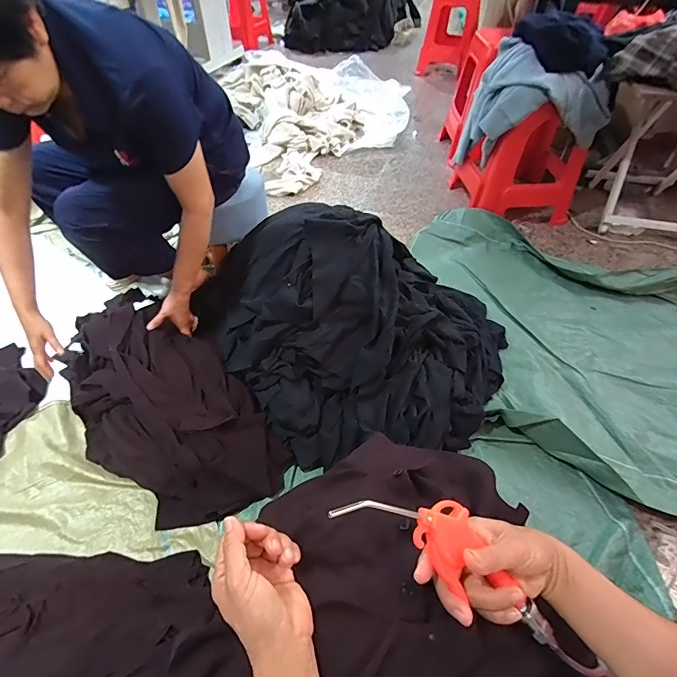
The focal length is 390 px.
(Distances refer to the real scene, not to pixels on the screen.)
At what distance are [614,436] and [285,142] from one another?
1.77 metres

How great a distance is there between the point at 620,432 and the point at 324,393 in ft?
2.49

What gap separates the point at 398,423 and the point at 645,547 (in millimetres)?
560

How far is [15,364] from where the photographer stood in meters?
1.07

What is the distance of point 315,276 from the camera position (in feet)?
2.86

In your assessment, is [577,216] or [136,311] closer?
[136,311]

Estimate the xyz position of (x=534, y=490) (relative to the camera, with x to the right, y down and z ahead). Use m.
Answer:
(0.456, 0.355, 0.907)

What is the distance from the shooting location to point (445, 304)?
1126 millimetres

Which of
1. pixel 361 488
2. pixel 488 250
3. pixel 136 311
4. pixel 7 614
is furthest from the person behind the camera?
pixel 488 250

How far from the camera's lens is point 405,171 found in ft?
6.05

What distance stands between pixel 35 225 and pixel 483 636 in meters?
1.77

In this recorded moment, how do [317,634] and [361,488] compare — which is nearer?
[317,634]

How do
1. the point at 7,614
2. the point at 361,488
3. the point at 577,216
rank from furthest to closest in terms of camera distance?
1. the point at 577,216
2. the point at 7,614
3. the point at 361,488

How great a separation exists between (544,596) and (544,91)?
138.1cm

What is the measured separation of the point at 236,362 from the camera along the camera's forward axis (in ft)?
3.03

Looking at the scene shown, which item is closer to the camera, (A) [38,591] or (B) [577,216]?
(A) [38,591]

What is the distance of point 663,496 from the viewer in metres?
0.89

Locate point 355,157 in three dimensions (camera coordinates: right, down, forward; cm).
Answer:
(8.3, -89.1, 191.6)

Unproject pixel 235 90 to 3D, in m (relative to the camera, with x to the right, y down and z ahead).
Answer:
(-0.572, -1.370, 2.154)

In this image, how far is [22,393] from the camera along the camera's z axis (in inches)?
39.00

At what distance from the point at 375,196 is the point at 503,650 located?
165.3 centimetres

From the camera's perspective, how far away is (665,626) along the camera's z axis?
1.147 feet

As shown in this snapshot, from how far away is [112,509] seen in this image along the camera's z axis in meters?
0.86
